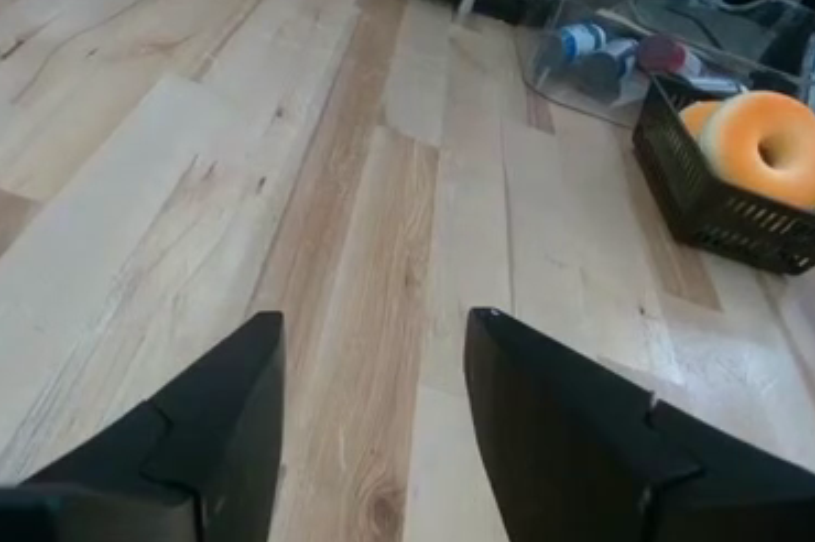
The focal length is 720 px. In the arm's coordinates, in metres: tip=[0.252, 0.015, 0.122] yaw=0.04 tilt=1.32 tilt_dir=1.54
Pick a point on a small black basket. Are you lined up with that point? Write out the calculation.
Small black basket: at (783, 239)
Going straight down, the gripper lands: below the picture
Gap right in the picture ~ 0.313 m
Gap up in the picture ~ 0.269 m
Picture right, in the arm's axes = (cos(yaw), sin(yaw)) = (cos(0.04), sin(0.04)) = (0.999, 0.040)
Picture up, in the arm's axes = (-sin(yaw), cos(yaw)) = (-0.040, 0.999)
Move = gap right * picture right + gap up * picture up = 0.313 * (0.999, 0.040) + 0.269 * (-0.040, 0.999) = (0.302, 0.281) m
Target = tip + move = (0.252, 0.015) + (0.302, 0.281) = (0.554, 0.296) m
Distance to move = sqrt(0.302**2 + 0.281**2) = 0.413 m
Lined up (within 0.02 m)? 0.413 >= 0.02, so no
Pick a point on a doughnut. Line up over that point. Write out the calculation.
Doughnut: at (699, 113)
Going straight down, the gripper lands: below the picture
Gap right in the picture ~ 0.267 m
Gap up in the picture ~ 0.344 m
Picture right, in the arm's axes = (cos(yaw), sin(yaw)) = (cos(0.04), sin(0.04)) = (0.999, 0.040)
Picture up, in the arm's axes = (-sin(yaw), cos(yaw)) = (-0.040, 0.999)
Move = gap right * picture right + gap up * picture up = 0.267 * (0.999, 0.040) + 0.344 * (-0.040, 0.999) = (0.253, 0.354) m
Target = tip + move = (0.252, 0.015) + (0.253, 0.354) = (0.505, 0.369) m
Distance to move = sqrt(0.253**2 + 0.354**2) = 0.435 m
Lined up to begin with (within 0.02 m)? 0.435 >= 0.02, so no
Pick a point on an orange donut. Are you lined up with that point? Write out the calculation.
Orange donut: at (767, 146)
Going straight down, the gripper lands: below the picture
Gap right in the picture ~ 0.279 m
Gap up in the picture ~ 0.287 m
Picture right, in the arm's axes = (cos(yaw), sin(yaw)) = (cos(0.04), sin(0.04)) = (0.999, 0.040)
Picture up, in the arm's axes = (-sin(yaw), cos(yaw)) = (-0.040, 0.999)
Move = gap right * picture right + gap up * picture up = 0.279 * (0.999, 0.040) + 0.287 * (-0.040, 0.999) = (0.267, 0.298) m
Target = tip + move = (0.252, 0.015) + (0.267, 0.298) = (0.519, 0.313) m
Distance to move = sqrt(0.267**2 + 0.298**2) = 0.400 m
Lined up (within 0.02 m)? 0.400 >= 0.02, so no
